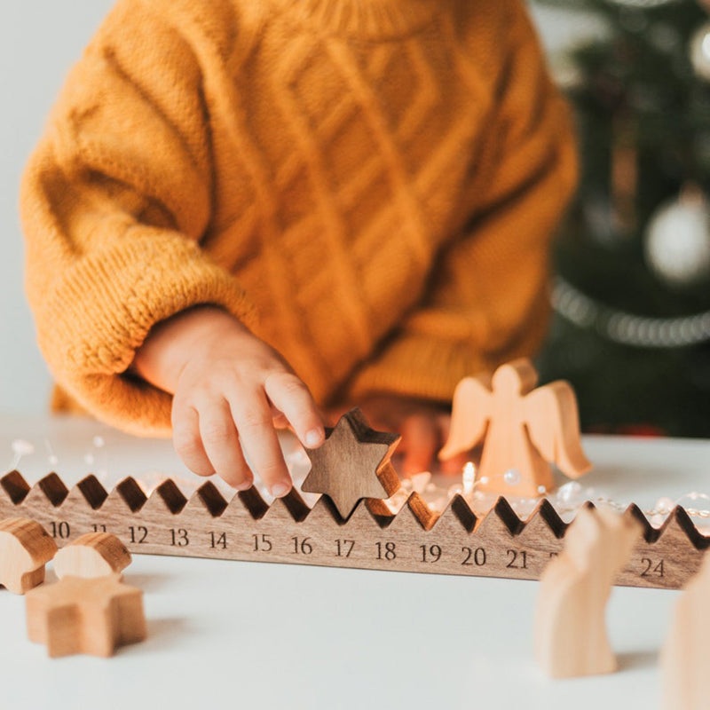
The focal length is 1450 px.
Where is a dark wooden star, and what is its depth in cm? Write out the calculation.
Location: (353, 463)
Endpoints: (328, 496), (377, 431)
Apparent span = sqrt((377 - 328)**2 + (496 - 431)**2) = 81 px
True span ~ 3.9 cm
Distance from the camera = focal length * true span / apparent span = 1450 * 3.9 / 81 = 69.8 cm
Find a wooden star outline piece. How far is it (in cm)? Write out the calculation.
Location: (85, 615)
Endpoints: (27, 618), (144, 614)
Apparent span = sqrt((144 - 27)**2 + (618 - 614)**2) = 117 px
True span ~ 4.9 cm
Distance from the camera = focal length * true span / apparent span = 1450 * 4.9 / 117 = 60.7 cm
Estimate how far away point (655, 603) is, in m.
0.66
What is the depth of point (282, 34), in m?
0.98
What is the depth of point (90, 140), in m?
0.90
